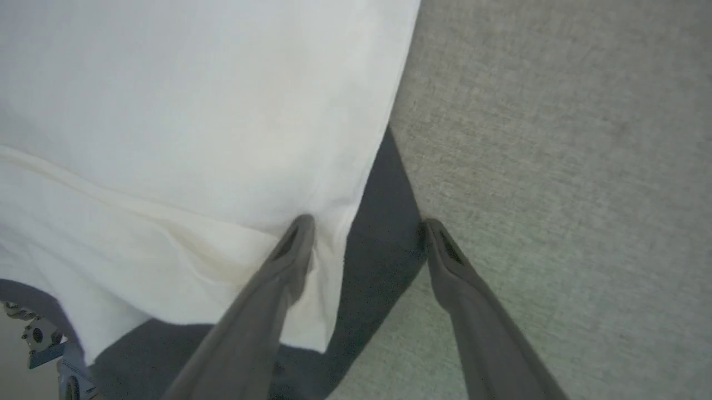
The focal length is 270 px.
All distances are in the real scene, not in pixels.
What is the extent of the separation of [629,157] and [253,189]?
13.0 centimetres

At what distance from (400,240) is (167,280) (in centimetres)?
9.4

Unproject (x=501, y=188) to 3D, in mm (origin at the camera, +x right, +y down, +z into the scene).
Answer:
(48, -3, 89)

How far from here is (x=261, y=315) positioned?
6.7 centimetres

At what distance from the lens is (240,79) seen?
10.8cm

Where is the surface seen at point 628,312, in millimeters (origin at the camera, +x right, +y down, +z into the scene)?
(90, 37, 85)

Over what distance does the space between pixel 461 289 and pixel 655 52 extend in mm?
99

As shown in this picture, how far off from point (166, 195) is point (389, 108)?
98mm

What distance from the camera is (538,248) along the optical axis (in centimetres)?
8.9

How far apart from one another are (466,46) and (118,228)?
0.153 meters

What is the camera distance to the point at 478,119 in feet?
0.293

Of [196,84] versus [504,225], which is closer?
[504,225]

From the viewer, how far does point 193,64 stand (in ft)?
0.364

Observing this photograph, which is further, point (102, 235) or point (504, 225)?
point (102, 235)

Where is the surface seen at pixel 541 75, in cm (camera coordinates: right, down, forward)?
(6.0, -4.0, 8.6)

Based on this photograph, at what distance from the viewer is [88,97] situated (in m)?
0.118

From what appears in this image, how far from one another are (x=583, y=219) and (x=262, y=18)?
134 mm

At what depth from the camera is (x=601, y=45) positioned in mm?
83

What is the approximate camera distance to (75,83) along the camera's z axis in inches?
4.69

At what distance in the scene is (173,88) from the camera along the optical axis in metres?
0.113

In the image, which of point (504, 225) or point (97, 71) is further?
point (97, 71)
